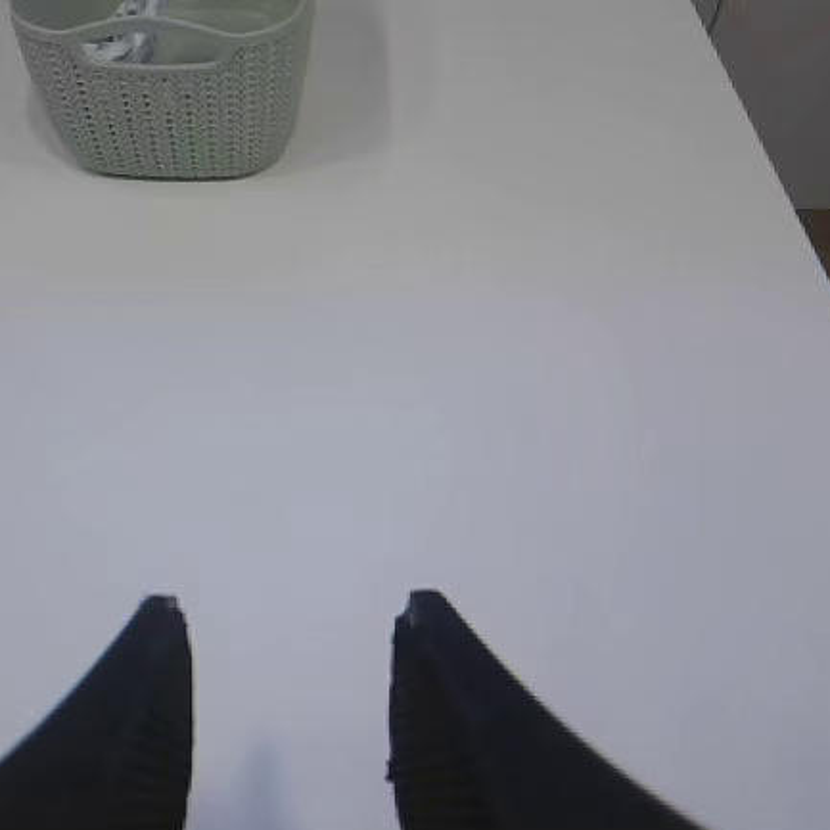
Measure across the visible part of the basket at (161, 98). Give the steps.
Actual size ≈ 13.7 cm
Edges: (37, 91), (301, 91)
Size in the image = 301 − 37 = 264 px
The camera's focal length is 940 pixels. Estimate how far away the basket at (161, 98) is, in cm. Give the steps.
Depth = focal length × actual size / size in the image = 940 × 13.7 / 264 = 48.8 cm
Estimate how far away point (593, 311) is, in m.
0.465
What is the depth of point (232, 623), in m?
0.362
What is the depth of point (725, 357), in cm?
44.5
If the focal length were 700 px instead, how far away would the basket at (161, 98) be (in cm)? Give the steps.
Depth = focal length × actual size / size in the image = 700 × 13.7 / 264 = 36.3 cm
